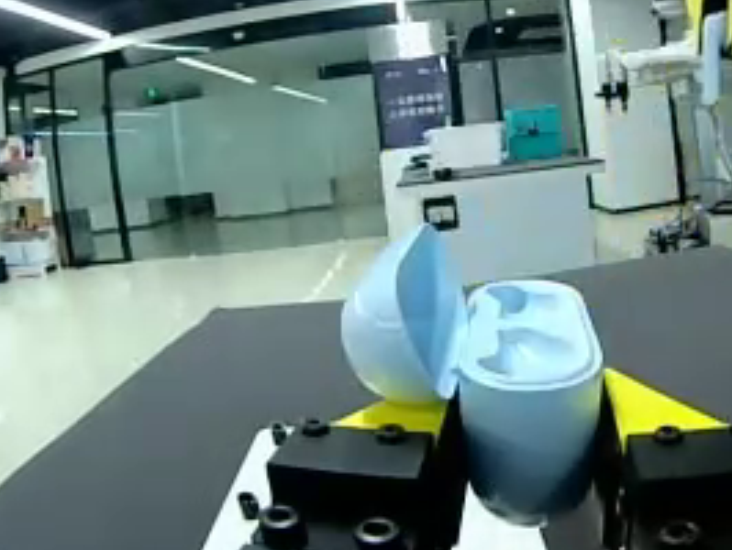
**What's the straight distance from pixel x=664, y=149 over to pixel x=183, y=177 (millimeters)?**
4206 mm.

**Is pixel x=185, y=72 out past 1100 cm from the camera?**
No.

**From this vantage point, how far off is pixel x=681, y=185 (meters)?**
3.952 m.

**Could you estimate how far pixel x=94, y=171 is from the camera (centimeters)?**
538.3 cm.

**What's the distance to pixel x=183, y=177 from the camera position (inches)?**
204.9 in.

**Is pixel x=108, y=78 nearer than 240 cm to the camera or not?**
No.

